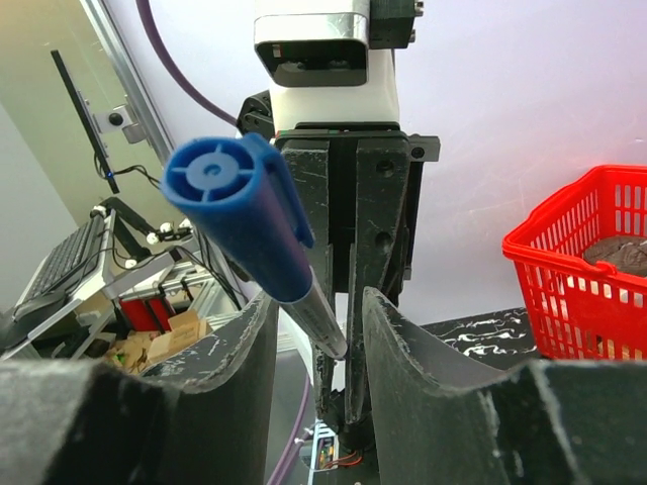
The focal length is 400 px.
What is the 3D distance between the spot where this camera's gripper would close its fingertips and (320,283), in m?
0.034

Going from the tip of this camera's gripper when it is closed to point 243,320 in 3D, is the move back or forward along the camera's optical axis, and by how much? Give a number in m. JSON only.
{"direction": "back", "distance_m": 0.041}

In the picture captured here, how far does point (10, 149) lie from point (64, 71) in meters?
2.211

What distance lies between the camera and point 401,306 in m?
0.885

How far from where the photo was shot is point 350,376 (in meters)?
0.178

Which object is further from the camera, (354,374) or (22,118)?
(22,118)

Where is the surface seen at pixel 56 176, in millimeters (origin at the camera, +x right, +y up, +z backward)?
(-1634, 425, -2356)

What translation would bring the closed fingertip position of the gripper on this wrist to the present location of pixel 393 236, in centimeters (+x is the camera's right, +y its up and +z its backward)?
(3.1, 2.4, -2.7)

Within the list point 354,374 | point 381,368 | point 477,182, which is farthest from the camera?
point 477,182

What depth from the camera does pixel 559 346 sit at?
0.637 meters

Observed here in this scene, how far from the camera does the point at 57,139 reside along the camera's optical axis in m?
2.256

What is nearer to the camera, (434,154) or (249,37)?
(434,154)

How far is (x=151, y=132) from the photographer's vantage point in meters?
0.718

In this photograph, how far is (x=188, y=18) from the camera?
2.155ft

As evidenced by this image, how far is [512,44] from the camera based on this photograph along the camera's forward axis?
2.082ft

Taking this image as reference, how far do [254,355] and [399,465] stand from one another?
39 millimetres

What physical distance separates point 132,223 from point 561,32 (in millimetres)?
1165

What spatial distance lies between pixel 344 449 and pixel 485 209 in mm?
505

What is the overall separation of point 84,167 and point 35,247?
1.799 ft

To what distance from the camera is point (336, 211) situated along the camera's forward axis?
0.641ft

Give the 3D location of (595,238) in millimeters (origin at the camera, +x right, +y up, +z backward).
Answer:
(505, 15, -738)

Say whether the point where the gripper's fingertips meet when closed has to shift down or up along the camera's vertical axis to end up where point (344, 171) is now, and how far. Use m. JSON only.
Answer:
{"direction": "up", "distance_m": 0.054}

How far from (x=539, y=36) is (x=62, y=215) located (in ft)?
8.880

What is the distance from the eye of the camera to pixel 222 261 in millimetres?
811

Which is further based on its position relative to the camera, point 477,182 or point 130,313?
point 130,313

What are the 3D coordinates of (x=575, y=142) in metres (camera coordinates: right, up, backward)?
(0.441, 0.185, -0.696)

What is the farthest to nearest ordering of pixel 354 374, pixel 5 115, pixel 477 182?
1. pixel 5 115
2. pixel 477 182
3. pixel 354 374
